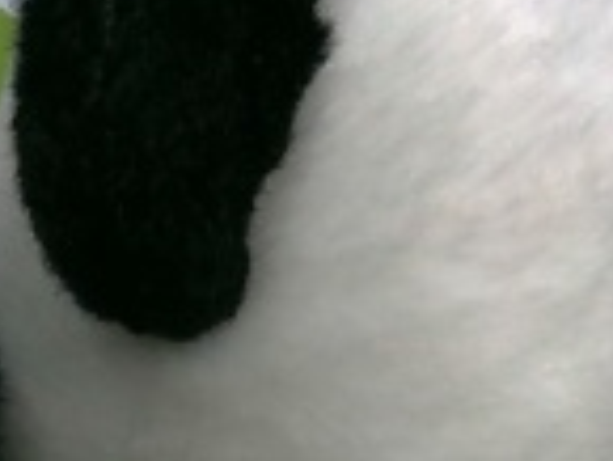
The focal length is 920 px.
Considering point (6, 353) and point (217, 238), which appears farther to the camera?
point (6, 353)

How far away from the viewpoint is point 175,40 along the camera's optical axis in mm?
62

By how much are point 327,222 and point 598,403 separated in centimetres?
2.7

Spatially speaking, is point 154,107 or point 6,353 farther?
point 6,353

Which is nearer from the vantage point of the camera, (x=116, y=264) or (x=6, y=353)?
(x=116, y=264)

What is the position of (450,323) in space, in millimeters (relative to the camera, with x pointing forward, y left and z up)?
(70, -11, -7)

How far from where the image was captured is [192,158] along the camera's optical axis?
6.4 centimetres

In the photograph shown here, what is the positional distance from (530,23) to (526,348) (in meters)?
0.025

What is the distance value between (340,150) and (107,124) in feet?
0.060

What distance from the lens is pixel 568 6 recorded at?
74mm

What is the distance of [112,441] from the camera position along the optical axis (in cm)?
7.9

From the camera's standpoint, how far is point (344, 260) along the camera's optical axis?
2.76 inches

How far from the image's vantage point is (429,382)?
0.071 metres

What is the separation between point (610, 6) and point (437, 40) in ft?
0.050

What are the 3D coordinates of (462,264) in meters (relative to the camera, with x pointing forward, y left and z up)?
(0.070, -0.012, -0.003)

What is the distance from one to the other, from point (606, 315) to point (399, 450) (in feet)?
0.064

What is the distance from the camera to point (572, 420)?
73 millimetres

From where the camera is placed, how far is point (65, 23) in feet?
0.201

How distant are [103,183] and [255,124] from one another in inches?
0.47

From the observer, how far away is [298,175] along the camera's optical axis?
71 millimetres

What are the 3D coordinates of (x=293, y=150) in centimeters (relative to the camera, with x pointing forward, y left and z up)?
(7.1, 0.1, 0.6)
